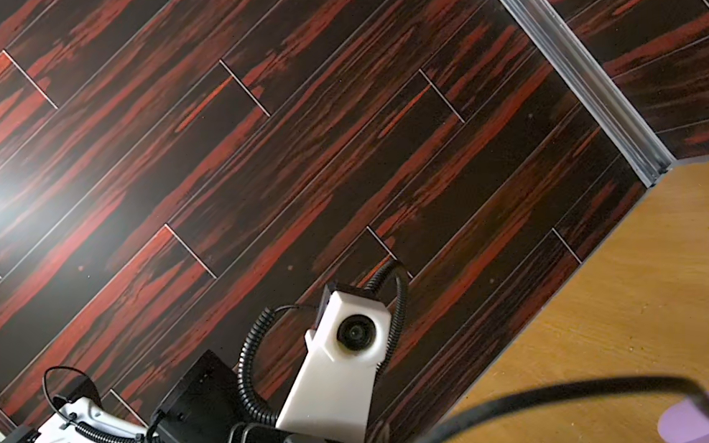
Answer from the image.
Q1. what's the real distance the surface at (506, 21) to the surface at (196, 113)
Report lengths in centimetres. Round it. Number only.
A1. 52

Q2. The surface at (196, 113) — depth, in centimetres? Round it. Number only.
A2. 74

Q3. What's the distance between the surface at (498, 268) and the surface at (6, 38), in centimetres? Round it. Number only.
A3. 83

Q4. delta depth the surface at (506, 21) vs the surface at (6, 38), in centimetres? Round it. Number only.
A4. 13

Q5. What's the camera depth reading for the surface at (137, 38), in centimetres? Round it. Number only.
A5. 72

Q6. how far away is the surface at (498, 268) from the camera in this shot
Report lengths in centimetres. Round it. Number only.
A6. 82

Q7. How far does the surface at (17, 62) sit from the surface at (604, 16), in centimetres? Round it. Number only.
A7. 85

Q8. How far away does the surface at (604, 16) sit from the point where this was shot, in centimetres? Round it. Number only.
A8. 72

